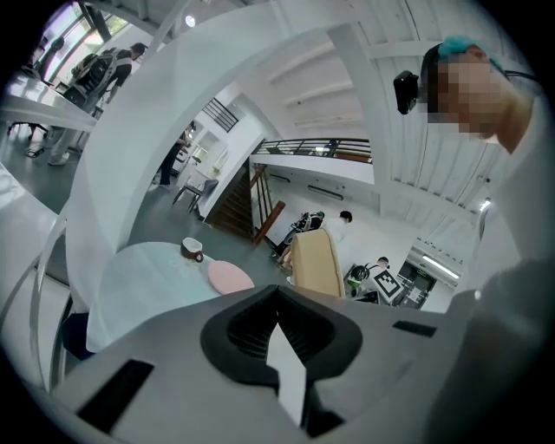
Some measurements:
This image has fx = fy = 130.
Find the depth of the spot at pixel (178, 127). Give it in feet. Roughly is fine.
The depth is 1 ft.
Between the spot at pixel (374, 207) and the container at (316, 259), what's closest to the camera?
The container at (316, 259) is closer.
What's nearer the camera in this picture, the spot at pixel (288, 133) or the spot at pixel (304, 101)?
The closer one is the spot at pixel (304, 101).
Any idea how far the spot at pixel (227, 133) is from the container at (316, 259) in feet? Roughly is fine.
Around 21 ft.
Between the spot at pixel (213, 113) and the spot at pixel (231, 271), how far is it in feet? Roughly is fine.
About 21 ft, straight-line.
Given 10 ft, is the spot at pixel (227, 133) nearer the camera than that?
No
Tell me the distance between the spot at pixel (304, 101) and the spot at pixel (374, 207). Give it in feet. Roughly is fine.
About 17 ft apart.
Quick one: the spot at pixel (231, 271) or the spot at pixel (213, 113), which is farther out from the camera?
I'd go with the spot at pixel (213, 113).
